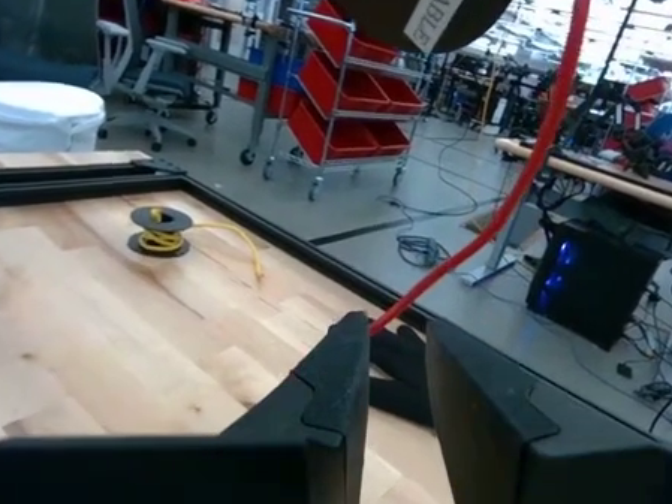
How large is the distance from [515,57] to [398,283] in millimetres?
3992

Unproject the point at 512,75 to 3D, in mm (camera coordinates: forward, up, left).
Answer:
(5338, 1975, -1977)

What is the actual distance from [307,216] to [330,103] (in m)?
0.751

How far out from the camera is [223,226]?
65.7 cm

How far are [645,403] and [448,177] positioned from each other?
3135 mm

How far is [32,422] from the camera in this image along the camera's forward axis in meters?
0.315

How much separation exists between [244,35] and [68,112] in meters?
2.361

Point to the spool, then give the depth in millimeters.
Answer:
(427,3), 118 millimeters

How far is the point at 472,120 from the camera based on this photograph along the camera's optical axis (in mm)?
5733

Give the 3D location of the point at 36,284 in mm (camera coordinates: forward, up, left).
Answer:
(447, -30, 270)

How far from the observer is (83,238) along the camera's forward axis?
0.542 m

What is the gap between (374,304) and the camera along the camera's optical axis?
1.824 feet

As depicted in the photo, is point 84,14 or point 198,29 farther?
point 198,29

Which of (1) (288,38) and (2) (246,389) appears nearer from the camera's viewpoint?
(2) (246,389)

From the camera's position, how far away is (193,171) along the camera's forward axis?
3238 mm

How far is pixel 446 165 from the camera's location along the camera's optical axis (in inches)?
197.73

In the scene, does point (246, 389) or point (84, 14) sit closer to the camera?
point (246, 389)

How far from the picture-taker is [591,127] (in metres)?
2.697
